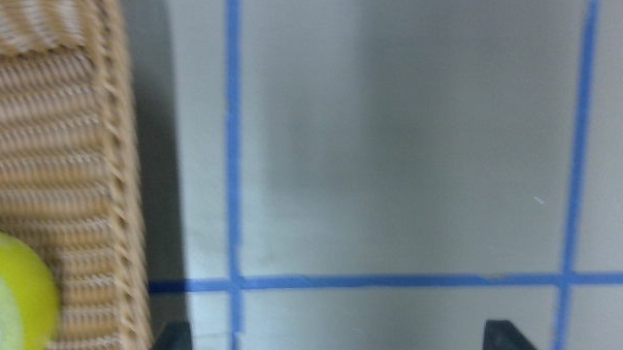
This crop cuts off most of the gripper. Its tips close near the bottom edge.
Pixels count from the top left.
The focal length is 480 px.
how much further does the gripper need to advance to be level with the tape
Round it. -> The tape: 14 cm.
What lateral offset separates the tape from the gripper's fingertips? Round it. -> Close to 20 cm left.
